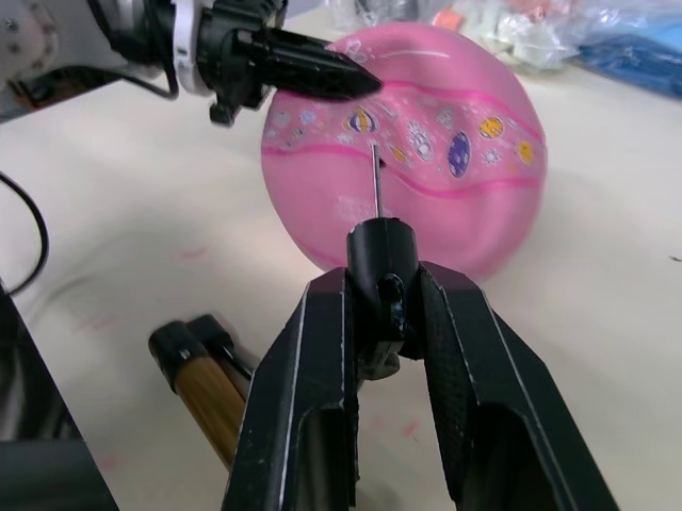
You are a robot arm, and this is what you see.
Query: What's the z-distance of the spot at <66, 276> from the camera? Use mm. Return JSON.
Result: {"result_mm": 329}
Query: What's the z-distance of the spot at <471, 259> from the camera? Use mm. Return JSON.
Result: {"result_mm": 204}
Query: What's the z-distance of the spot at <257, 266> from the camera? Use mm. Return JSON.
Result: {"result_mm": 312}
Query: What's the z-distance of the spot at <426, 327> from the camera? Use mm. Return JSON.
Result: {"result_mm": 84}
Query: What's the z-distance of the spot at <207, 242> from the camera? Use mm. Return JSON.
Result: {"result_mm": 340}
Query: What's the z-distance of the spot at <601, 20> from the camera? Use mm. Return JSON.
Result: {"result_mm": 483}
